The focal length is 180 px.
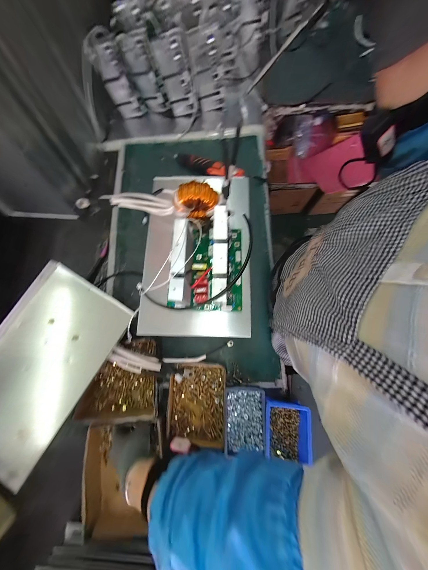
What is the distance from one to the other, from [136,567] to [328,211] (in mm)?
1793

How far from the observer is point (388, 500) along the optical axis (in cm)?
11.6

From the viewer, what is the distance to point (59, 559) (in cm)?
35.7

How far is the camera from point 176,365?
0.45 m

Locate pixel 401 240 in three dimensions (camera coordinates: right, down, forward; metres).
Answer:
(0.180, -0.043, 0.174)

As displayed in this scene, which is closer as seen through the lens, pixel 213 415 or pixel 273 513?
pixel 273 513

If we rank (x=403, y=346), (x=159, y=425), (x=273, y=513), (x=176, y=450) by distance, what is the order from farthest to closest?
1. (x=159, y=425)
2. (x=176, y=450)
3. (x=273, y=513)
4. (x=403, y=346)

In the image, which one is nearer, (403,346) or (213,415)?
(403,346)

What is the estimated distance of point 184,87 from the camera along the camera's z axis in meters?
0.58

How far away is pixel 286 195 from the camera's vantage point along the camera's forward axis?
1.18 meters

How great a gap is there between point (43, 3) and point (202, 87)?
0.40 m

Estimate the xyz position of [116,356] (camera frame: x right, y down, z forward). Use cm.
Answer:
(-22.5, 16.4, 41.7)

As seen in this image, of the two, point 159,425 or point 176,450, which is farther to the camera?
point 159,425

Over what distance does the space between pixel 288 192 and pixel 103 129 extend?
3.295ft

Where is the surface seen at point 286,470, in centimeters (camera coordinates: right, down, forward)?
(7.8, 20.1, 19.6)

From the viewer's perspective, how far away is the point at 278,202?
1258 mm

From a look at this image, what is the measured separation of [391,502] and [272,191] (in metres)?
1.28

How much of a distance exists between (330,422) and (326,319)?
0.10 m

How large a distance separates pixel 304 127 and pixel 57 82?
3.657 feet

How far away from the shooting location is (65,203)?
1.779 feet

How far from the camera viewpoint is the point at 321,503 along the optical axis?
0.15 metres

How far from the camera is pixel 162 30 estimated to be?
0.52 metres

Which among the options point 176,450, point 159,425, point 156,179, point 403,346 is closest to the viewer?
point 403,346
